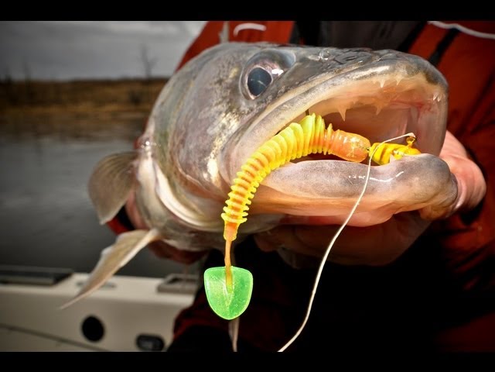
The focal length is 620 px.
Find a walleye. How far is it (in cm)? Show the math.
Position in the image: (256, 114)
Edges: (89, 191), (445, 105)
Size in pixels = sqrt((445 - 89)^2 + (191 - 105)^2) = 366 px
Real size: about 19.3 cm
Depth = focal length * real size / size in pixels = 620 * 19.3 / 366 = 32.7 cm
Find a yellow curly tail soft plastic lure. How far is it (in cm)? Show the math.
Position in the image: (257, 170)
Edges: (204, 283), (337, 129)
Size in pixels = sqrt((337 - 204)^2 + (283 - 129)^2) = 203 px
Real size: about 9.4 cm
Depth = focal length * real size / size in pixels = 620 * 9.4 / 203 = 28.7 cm
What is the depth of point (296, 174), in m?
0.283
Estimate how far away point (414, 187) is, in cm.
27.2
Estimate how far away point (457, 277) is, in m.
0.450
